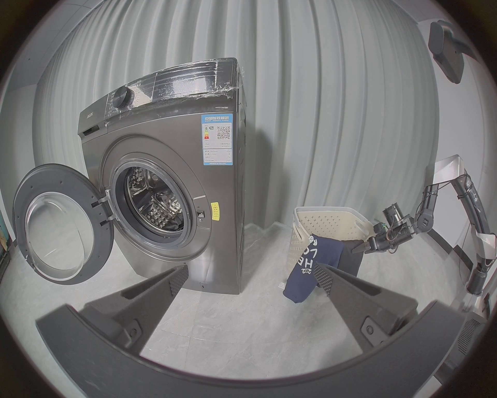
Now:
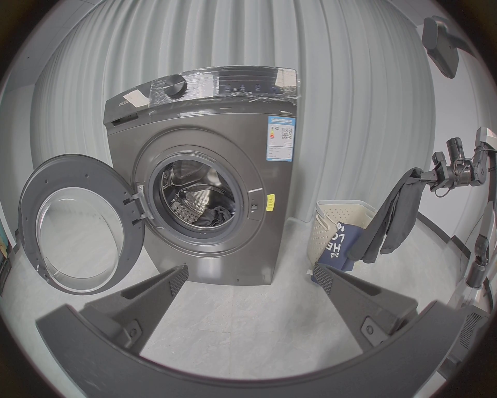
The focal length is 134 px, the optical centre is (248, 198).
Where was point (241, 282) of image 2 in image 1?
[207, 288]
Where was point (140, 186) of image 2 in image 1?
[107, 190]
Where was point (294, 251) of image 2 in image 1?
[273, 260]
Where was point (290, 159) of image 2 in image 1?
[230, 163]
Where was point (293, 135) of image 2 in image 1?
[231, 134]
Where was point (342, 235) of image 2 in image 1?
[315, 250]
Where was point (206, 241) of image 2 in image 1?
[165, 245]
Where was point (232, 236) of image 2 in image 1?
[187, 243]
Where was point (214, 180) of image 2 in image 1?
hidden
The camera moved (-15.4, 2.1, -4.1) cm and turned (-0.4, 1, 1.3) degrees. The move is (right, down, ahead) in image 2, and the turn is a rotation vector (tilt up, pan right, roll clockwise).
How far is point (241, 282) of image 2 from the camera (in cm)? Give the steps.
In image 1: (207, 288)
Lens distortion: too large to triangulate
Estimated depth ≈ 57.5 cm
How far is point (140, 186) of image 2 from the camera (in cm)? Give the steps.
In image 1: (107, 190)
Lens distortion: too large to triangulate
Estimated depth ≈ 37.6 cm
